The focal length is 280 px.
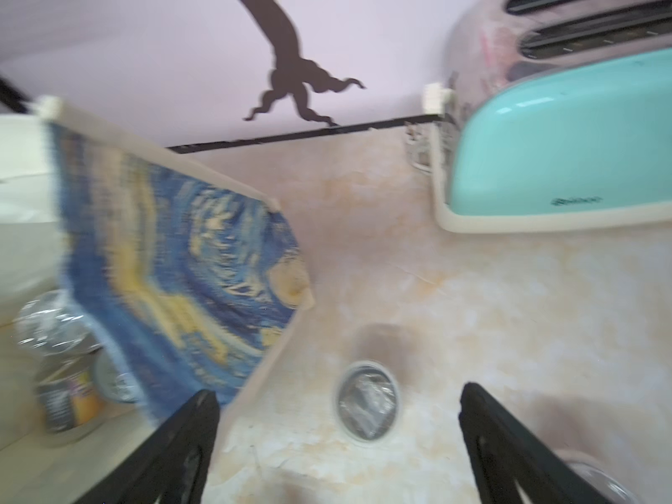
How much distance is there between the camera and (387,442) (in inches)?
12.22

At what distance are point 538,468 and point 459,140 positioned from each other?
0.265 metres

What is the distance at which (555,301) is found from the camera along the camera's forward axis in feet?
1.054

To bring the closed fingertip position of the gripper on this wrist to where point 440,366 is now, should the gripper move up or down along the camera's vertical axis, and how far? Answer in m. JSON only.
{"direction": "down", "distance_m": 0.074}

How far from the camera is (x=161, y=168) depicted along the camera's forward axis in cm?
16.8

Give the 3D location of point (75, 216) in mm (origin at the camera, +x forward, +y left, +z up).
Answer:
(118, 109, 14)

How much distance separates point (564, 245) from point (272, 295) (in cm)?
35.5

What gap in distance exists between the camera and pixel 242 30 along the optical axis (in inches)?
17.24

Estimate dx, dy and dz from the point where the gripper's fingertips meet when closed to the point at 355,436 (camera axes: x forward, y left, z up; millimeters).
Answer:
(171, -17, -112)

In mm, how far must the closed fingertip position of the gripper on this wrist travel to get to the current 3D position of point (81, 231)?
126

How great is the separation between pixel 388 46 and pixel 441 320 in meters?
0.390

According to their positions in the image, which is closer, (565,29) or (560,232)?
(565,29)

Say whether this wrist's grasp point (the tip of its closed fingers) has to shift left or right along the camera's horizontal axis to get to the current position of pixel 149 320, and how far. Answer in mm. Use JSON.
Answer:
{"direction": "left", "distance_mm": 95}

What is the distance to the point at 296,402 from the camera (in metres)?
0.352

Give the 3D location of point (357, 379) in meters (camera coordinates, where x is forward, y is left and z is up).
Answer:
(0.288, -0.021, -0.119)

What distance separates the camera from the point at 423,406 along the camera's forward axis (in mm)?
315

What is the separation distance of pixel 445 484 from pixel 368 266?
0.778 ft

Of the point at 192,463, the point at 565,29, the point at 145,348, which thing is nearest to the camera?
the point at 192,463

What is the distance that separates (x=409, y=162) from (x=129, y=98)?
56.3 cm

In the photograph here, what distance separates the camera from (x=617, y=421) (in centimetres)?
26.7

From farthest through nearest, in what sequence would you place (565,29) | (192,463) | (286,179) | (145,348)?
(286,179)
(565,29)
(145,348)
(192,463)

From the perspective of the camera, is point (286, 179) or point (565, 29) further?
point (286, 179)

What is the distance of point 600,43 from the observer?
21.2 cm

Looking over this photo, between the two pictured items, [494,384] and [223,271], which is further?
[494,384]

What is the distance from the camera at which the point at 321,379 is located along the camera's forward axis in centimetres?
35.5

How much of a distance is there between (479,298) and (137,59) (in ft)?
2.181

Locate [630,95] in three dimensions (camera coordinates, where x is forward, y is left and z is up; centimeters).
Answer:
(20.9, -22.5, 11.1)
